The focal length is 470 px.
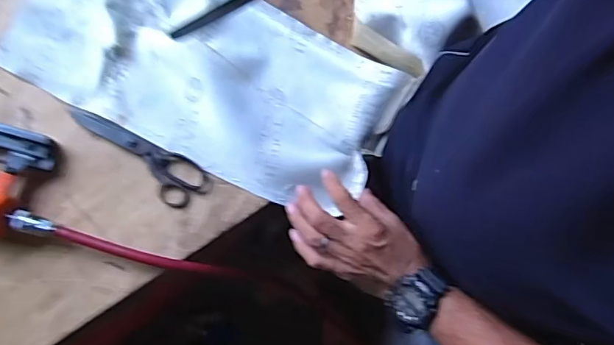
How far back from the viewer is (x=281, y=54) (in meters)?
0.591

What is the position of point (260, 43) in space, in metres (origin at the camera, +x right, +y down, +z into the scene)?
(-0.060, -0.166, 0.586)

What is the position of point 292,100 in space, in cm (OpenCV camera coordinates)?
(-1.9, -9.2, 58.8)

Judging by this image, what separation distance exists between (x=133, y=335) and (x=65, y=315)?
0.787 metres

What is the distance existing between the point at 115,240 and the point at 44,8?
322 millimetres

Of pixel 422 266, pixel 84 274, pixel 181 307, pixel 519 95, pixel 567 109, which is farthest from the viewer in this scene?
pixel 181 307

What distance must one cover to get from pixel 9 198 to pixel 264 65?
34.9 centimetres

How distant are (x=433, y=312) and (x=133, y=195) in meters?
0.367

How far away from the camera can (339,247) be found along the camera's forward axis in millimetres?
500

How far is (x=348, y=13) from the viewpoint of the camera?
23.88 inches

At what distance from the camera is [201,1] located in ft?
1.901

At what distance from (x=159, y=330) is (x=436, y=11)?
1112 millimetres

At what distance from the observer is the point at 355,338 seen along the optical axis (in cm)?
126.0

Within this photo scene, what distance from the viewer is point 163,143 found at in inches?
22.28

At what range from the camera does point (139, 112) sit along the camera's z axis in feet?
1.898

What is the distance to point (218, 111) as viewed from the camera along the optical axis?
0.574 m

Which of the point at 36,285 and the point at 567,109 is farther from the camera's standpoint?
the point at 36,285

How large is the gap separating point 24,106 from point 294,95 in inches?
13.67

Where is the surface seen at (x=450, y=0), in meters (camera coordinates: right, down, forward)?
(0.168, -0.204, 0.553)

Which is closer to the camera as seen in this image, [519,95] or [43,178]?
[519,95]

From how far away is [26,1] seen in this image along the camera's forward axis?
1.902 feet

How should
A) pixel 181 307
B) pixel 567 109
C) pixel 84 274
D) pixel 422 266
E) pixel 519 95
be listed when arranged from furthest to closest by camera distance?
pixel 181 307
pixel 84 274
pixel 422 266
pixel 519 95
pixel 567 109

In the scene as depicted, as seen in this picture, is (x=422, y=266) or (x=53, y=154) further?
(x=53, y=154)
